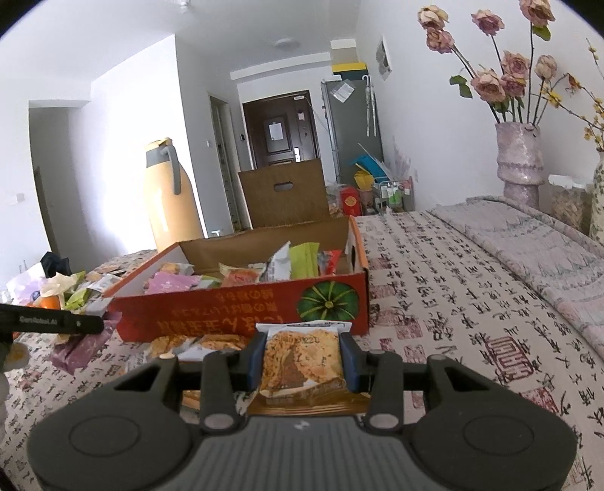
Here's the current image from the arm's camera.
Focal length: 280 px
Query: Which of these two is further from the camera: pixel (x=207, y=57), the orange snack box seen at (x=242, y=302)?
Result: pixel (x=207, y=57)
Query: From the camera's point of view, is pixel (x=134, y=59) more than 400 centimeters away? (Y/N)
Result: N
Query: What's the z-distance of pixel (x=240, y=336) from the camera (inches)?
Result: 11.2 inches
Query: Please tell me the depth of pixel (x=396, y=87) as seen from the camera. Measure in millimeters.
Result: 1744 millimeters
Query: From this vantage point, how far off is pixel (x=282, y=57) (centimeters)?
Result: 353.4 centimeters
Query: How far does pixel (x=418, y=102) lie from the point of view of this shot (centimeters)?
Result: 139.3 centimeters
